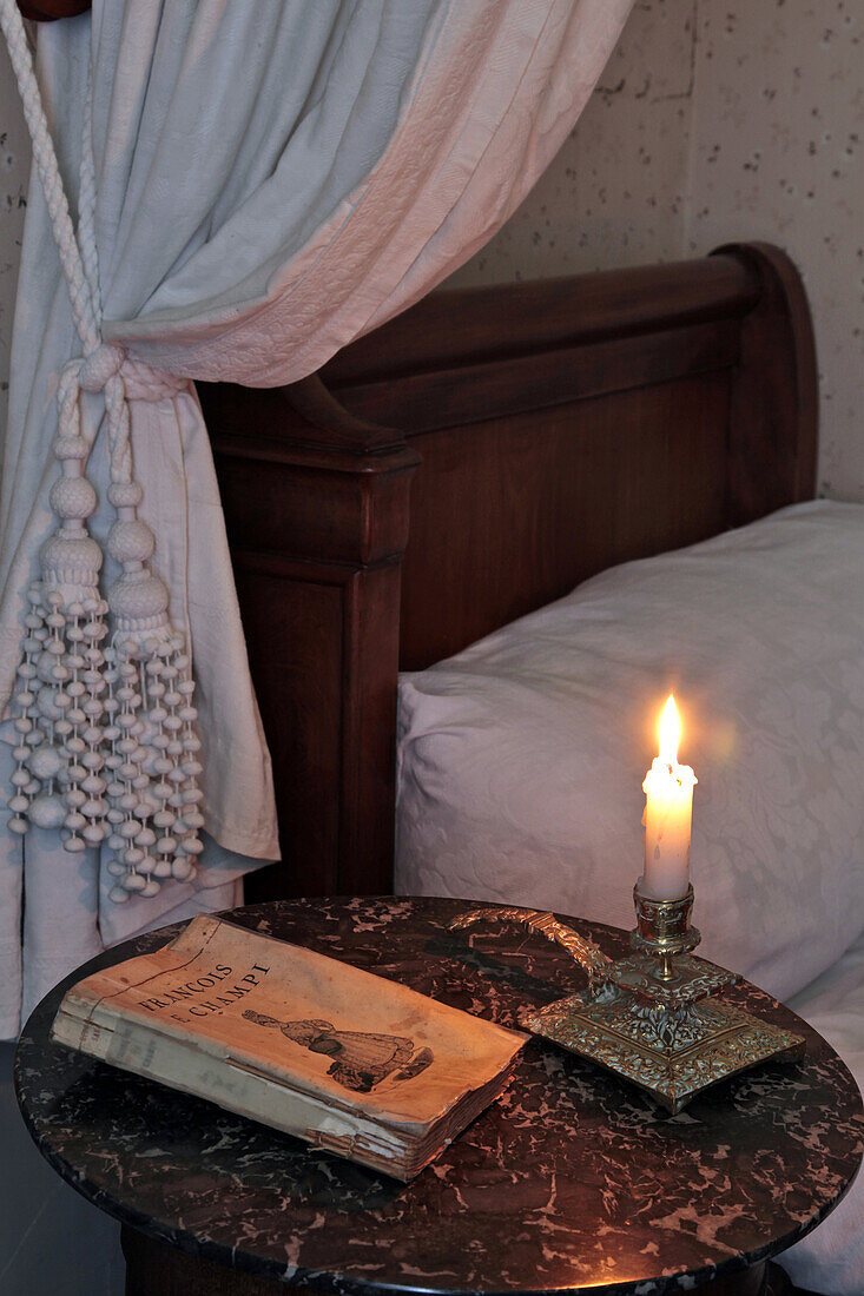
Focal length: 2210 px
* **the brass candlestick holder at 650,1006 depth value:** 36 inches
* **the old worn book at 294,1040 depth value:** 34 inches
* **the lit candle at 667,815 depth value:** 34 inches
